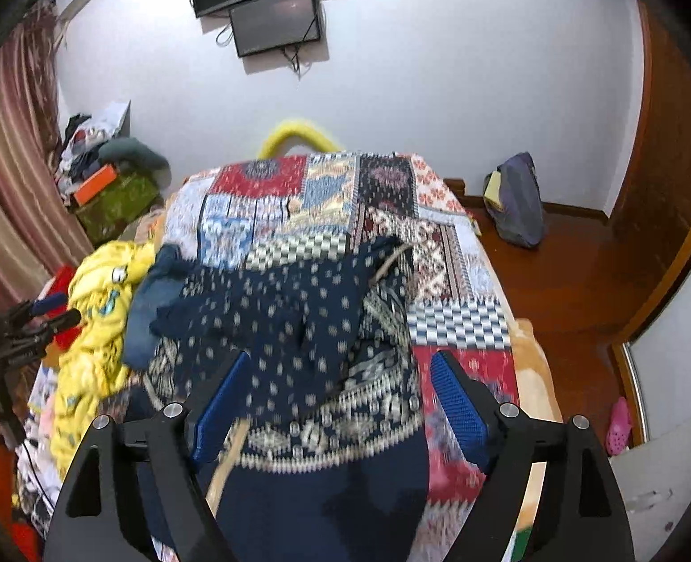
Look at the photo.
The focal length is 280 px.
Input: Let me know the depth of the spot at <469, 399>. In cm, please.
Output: Close to 7.7 cm.
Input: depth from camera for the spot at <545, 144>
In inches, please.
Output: The depth is 42.2 in.
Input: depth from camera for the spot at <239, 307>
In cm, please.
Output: The camera is 36.0 cm from the spot at <239, 307>.
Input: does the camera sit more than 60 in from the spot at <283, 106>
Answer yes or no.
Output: No.
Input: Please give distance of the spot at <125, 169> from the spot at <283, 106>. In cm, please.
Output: Best guess: 96.1 cm.
